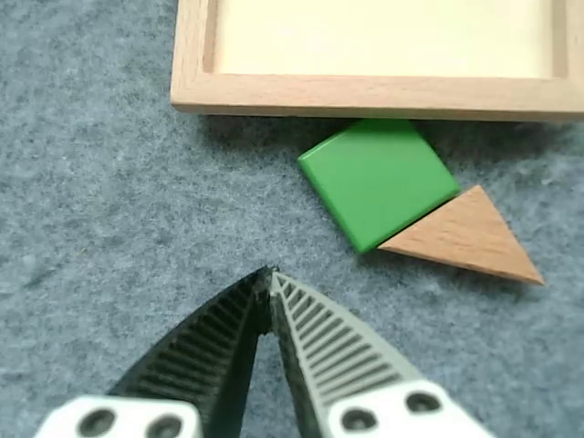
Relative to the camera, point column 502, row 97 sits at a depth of 11 centimetres.
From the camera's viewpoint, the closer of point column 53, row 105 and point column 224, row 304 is point column 224, row 304.
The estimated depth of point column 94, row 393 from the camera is 14 centimetres.
